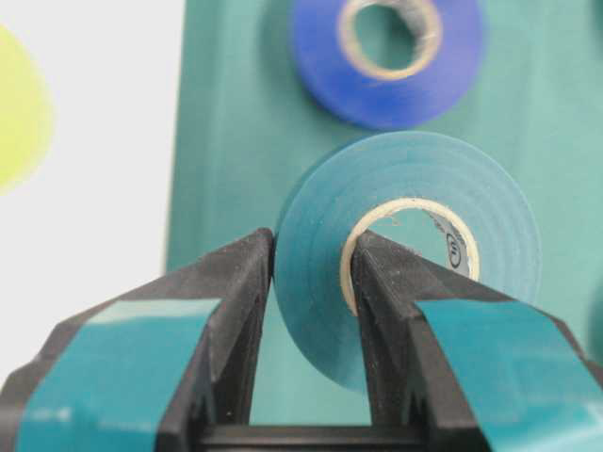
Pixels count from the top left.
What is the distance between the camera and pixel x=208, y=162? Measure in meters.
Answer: About 0.240 m.
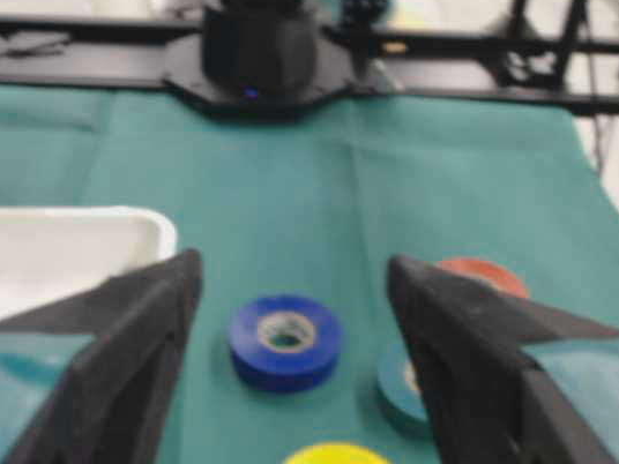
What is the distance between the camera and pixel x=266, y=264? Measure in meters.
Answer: About 0.561 m.
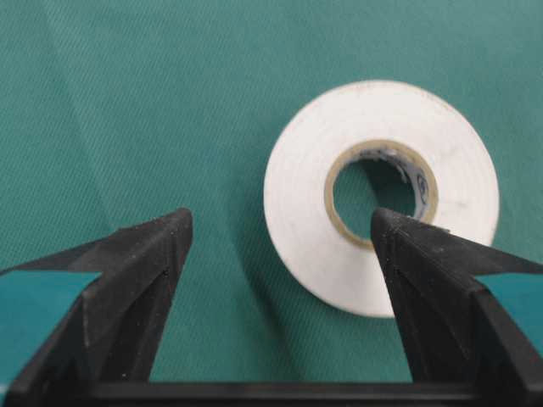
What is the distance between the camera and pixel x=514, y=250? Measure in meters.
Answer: About 0.190 m.
